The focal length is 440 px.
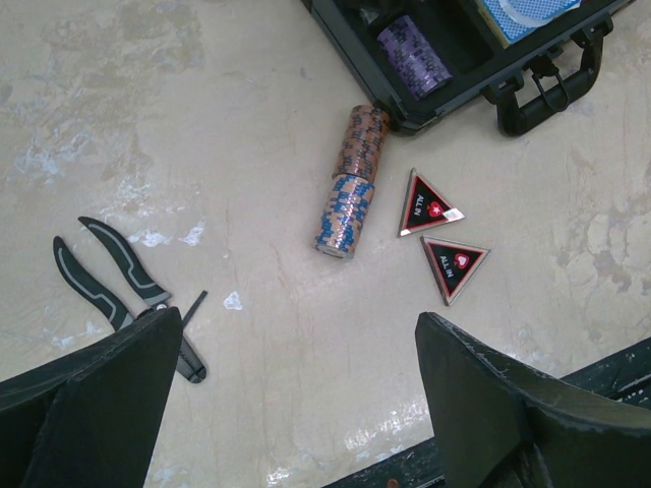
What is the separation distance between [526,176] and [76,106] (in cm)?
44.5

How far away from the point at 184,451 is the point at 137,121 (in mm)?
300

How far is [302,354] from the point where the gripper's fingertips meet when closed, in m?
0.260

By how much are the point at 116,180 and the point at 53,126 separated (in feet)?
0.253

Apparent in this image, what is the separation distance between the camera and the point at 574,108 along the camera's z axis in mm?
474

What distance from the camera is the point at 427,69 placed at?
15.03 inches

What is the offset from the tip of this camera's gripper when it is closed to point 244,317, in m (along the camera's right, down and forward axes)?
(-0.064, 0.041, 0.246)

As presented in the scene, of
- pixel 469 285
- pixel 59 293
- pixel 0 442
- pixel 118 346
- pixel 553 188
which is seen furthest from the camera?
pixel 553 188

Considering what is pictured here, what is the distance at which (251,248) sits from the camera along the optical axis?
404 mm

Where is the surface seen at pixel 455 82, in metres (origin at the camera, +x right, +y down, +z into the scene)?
(0.118, -0.146, 0.399)

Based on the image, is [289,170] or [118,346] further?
[289,170]

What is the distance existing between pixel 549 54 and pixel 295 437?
0.430m

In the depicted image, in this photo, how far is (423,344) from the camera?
137 millimetres

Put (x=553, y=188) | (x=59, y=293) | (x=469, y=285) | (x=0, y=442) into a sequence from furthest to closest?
(x=553, y=188)
(x=469, y=285)
(x=59, y=293)
(x=0, y=442)

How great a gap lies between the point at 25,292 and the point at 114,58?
0.230 metres

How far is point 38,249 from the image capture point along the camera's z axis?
378mm

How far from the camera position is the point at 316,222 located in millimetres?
417

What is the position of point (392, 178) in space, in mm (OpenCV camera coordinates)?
(65, -64, 433)

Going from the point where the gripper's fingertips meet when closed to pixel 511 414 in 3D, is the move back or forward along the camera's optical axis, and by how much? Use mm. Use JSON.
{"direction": "back", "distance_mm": 71}

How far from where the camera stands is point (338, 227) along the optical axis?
1.240ft

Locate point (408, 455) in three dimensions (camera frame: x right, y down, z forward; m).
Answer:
(0.075, 0.192, 0.395)

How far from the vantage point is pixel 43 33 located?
40.8 centimetres

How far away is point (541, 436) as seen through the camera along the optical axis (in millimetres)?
67

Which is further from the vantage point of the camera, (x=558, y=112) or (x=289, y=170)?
(x=558, y=112)

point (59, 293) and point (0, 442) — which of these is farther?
point (59, 293)

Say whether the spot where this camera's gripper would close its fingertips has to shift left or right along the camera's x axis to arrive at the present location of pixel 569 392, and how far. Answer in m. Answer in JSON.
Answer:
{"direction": "right", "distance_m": 0.054}

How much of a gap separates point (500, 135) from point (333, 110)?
0.177m
